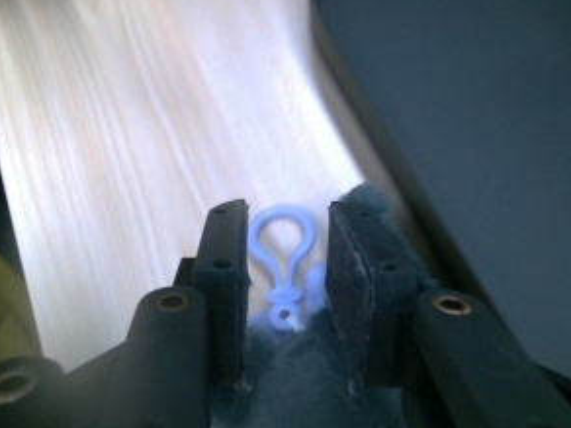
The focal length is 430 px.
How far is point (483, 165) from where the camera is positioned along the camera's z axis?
175mm

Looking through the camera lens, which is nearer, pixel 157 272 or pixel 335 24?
pixel 157 272

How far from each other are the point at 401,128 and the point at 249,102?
6.7cm

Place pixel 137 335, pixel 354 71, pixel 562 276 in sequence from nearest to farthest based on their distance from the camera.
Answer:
pixel 137 335, pixel 562 276, pixel 354 71

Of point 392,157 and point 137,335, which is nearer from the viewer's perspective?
point 137,335

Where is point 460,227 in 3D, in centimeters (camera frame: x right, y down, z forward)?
(6.7, 0.5, 17.0)

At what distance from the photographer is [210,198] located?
0.596 ft

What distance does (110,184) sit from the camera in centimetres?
18.7

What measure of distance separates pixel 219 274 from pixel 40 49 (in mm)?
201

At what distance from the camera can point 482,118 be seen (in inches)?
7.09

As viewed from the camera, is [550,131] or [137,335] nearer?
[137,335]

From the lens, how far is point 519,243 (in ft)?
0.55

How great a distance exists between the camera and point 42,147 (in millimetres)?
195

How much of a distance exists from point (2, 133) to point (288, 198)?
0.15m

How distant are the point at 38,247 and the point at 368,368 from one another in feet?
0.54

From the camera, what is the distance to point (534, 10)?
19.0 centimetres

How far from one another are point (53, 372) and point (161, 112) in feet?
0.51

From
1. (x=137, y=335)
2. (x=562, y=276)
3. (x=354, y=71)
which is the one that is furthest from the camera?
(x=354, y=71)

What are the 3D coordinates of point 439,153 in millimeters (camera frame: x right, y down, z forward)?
(62, -25, 178)

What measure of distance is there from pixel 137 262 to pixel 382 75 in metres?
0.13

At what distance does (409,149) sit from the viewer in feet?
0.59

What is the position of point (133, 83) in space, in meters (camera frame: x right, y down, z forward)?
(-0.073, -0.063, 0.199)

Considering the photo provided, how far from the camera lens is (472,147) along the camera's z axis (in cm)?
17.7
